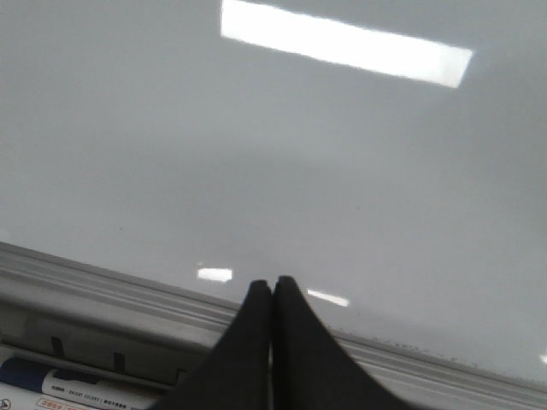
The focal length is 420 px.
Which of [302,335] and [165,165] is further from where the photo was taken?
[165,165]

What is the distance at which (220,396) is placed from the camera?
6.4 cm

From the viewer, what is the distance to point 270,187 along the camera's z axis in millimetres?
216

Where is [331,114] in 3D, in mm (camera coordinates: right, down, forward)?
(27, -41, 209)

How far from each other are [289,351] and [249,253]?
14.8 centimetres

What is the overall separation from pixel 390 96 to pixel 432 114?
0.89 inches

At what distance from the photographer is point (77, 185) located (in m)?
0.221

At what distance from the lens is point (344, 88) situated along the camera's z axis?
0.680 ft

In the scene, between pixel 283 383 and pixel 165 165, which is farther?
pixel 165 165

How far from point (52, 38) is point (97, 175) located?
72 mm

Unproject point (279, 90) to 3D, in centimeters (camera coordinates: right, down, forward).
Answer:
(0.2, -5.3, 20.9)

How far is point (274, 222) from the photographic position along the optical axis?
0.220 meters

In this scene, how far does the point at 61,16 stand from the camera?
8.38 inches

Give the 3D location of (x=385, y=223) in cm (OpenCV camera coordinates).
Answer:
(5.5, 1.4, 21.4)

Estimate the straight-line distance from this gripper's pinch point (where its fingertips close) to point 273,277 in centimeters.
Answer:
11.3

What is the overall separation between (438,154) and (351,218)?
5.3cm

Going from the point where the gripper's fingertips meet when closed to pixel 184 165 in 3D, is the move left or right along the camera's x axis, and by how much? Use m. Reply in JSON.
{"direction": "left", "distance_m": 0.049}

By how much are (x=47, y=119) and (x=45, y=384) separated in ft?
0.496

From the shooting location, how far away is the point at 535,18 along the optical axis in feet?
0.647

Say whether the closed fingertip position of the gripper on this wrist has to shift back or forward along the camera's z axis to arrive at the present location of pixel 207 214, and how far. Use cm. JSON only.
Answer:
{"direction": "forward", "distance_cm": 10.4}

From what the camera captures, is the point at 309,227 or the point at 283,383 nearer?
the point at 283,383

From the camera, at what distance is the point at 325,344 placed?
80mm

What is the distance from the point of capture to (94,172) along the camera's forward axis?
22.0 centimetres

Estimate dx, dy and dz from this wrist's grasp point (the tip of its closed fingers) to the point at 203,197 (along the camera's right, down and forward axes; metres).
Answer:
(-0.039, -0.031, 0.102)

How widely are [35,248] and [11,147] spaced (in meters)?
0.056
